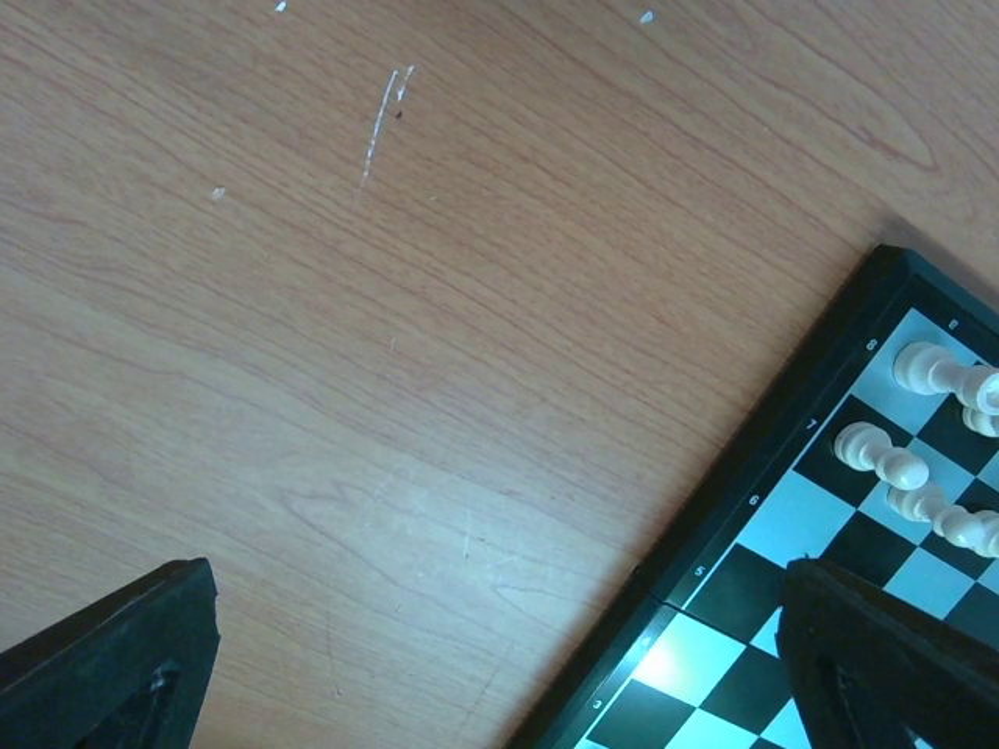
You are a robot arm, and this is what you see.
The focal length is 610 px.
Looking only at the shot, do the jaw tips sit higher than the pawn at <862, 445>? no
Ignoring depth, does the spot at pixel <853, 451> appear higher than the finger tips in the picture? yes
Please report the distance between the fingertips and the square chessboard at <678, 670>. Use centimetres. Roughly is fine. 16 cm
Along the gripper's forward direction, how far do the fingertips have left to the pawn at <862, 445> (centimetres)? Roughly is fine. 10 cm
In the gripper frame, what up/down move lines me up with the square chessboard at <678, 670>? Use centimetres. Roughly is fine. 12 cm down
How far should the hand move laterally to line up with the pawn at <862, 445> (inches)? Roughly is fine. 5 in right
